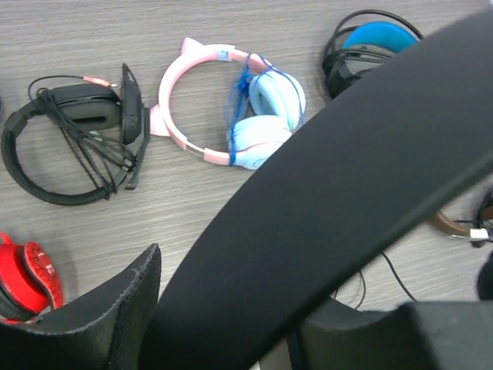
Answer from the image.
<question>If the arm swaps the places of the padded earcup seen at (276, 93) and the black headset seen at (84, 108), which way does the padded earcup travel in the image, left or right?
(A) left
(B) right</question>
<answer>A</answer>
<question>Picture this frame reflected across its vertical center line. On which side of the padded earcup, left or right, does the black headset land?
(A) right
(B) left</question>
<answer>A</answer>
